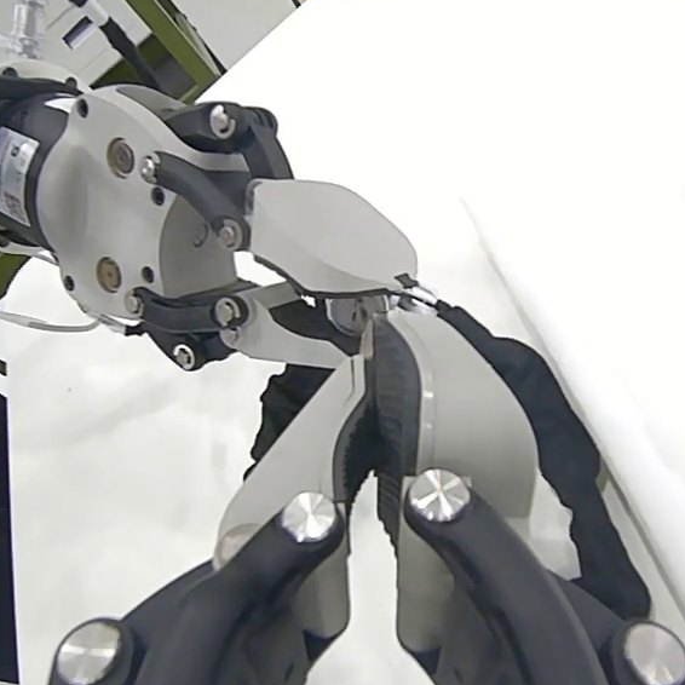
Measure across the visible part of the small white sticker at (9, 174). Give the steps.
Actual span ≈ 2.8 cm
Edge pixels: (5, 216), (15, 132)
Span in the image = √((15 - 5)² + (216 - 132)²) = 85 px
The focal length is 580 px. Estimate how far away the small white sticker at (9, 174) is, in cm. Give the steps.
Distance from the camera = focal length · actual span / span in the image = 580 · 2.8 / 85 = 19.1 cm
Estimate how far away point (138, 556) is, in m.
0.308
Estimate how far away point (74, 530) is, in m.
0.337
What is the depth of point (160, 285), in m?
0.183
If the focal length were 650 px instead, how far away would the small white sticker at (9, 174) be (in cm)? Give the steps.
Distance from the camera = focal length · actual span / span in the image = 650 · 2.8 / 85 = 21.4 cm
